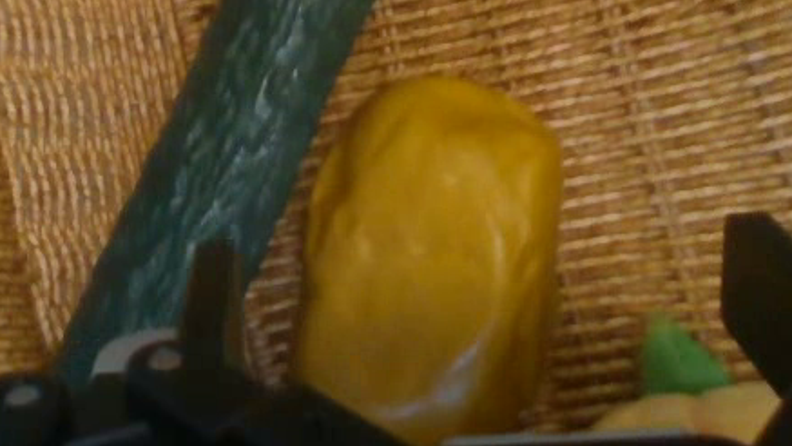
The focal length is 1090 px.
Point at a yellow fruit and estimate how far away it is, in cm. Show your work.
Pixel: (437, 243)
Endpoints: (304, 250), (554, 272)
Apparent size = √((554 − 304)² + (272 − 250)²) = 251 px
Physical size ≈ 5.7 cm
Distance from the camera = focal length × physical size / apparent size = 1090 × 5.7 / 251 = 24.8 cm
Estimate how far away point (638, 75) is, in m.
0.27
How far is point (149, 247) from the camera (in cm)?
24.3
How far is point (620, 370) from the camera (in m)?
0.27
